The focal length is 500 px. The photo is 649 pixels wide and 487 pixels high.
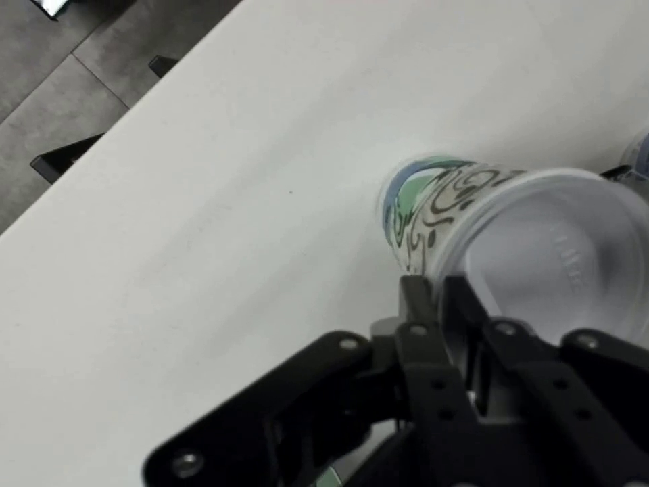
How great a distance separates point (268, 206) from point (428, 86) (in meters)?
0.106

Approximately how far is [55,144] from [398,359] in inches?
46.27

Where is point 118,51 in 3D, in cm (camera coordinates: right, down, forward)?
(-42.4, -39.6, 104.9)

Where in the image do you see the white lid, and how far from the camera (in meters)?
(554,264), 0.186 meters

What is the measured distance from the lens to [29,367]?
0.934 feet

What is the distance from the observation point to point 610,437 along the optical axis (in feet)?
0.259

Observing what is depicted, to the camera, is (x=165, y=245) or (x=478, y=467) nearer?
(x=478, y=467)

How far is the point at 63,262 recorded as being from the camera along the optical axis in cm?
26.7

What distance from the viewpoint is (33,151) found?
3.610 ft

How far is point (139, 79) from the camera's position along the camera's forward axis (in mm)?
1071

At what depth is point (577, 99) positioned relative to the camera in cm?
27.2

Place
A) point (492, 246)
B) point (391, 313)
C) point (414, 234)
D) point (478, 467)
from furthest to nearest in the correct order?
point (391, 313) → point (414, 234) → point (492, 246) → point (478, 467)

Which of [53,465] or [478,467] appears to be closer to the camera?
[478,467]

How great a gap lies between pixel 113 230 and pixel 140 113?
63mm

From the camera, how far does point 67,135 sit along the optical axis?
1097 millimetres

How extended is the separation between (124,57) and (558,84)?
3.283 feet

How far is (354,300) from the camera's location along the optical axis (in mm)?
296

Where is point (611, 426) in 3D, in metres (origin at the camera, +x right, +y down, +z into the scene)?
(0.049, 0.031, 0.083)
